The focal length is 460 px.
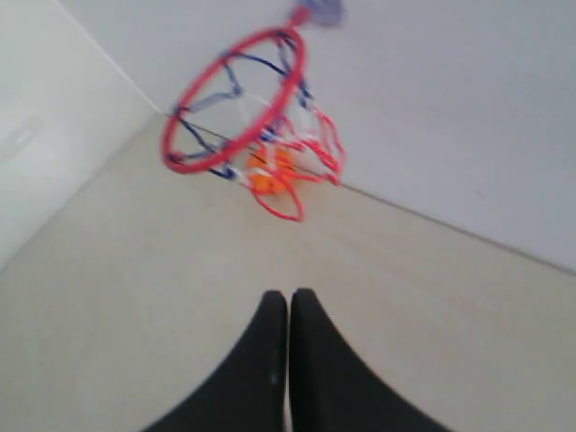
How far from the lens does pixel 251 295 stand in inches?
18.52

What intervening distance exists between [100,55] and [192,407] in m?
0.840

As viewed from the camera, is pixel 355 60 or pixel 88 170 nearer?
pixel 355 60

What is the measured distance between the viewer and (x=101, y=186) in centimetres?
89.6

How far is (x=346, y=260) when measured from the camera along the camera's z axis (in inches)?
16.83

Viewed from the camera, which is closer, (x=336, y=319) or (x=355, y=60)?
(x=355, y=60)

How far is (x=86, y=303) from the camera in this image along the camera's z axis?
0.647 metres

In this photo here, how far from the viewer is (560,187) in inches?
9.73

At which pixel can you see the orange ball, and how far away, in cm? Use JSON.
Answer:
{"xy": [270, 174], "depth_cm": 56.1}

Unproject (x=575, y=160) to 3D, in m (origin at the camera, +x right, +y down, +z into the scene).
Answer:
(0.137, -0.026, 0.221)

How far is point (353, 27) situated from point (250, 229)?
321 mm

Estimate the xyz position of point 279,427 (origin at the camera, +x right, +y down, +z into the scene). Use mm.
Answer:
(-1, 28, 64)

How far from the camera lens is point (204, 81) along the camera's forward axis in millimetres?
513

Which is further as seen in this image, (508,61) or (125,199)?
(125,199)

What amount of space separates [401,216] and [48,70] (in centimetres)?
63.7

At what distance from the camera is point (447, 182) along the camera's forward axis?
0.329 metres

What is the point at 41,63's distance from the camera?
2.428 ft

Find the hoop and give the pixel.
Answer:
(237, 99)

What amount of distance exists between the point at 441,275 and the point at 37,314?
61.3cm
